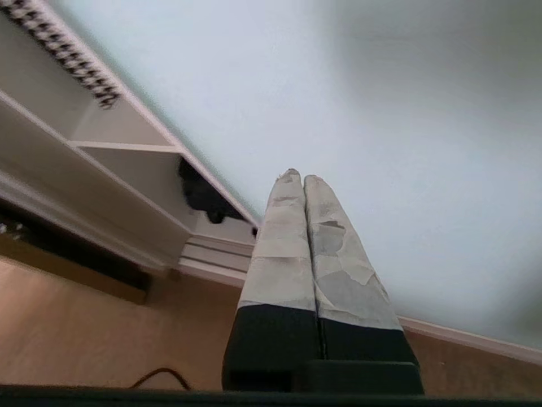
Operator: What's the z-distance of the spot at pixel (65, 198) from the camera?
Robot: 73.4 cm or so.
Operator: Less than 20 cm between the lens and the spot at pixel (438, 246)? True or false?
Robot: false
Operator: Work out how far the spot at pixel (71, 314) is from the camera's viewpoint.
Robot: 118.4 cm from the camera.
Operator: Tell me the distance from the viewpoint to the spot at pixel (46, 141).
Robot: That's 68.0 cm.
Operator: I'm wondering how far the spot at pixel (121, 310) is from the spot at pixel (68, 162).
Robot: I'd say 58.8 cm.
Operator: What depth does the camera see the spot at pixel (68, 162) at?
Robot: 72.6 cm from the camera.
